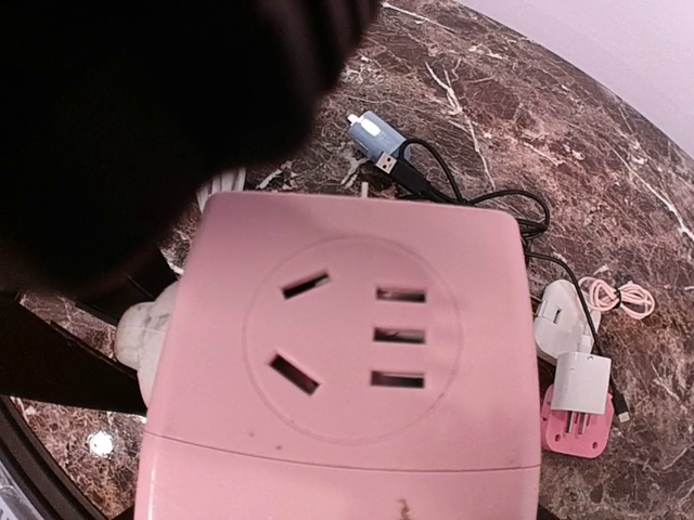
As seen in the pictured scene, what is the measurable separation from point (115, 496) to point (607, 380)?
0.38m

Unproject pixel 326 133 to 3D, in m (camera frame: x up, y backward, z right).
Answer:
(0.116, -0.326, -0.009)

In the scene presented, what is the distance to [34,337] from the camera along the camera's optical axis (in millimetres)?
55

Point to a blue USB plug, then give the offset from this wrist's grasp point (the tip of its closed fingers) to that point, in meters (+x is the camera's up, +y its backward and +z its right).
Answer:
(369, 132), offset (0.151, -0.183, 0.025)

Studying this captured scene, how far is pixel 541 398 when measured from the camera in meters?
0.25

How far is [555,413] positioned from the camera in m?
0.23

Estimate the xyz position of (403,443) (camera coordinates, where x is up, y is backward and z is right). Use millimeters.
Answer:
(-23, -43, 8)

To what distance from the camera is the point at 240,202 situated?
0.06 m

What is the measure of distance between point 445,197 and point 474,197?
4.5cm

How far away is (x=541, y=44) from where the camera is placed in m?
0.42

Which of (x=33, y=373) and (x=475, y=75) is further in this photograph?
(x=475, y=75)

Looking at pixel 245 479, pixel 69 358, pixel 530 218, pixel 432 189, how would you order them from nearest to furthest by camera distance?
pixel 245 479 < pixel 69 358 < pixel 432 189 < pixel 530 218

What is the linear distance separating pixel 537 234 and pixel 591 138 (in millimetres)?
177

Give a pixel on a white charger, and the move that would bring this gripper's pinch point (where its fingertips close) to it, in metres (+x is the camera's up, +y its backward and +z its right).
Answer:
(564, 314), offset (0.009, -0.162, 0.180)

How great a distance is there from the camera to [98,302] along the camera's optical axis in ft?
0.33

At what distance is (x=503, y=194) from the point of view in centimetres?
28.2

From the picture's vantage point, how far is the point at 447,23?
396mm

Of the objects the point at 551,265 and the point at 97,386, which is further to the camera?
the point at 551,265

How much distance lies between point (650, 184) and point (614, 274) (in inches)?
5.99
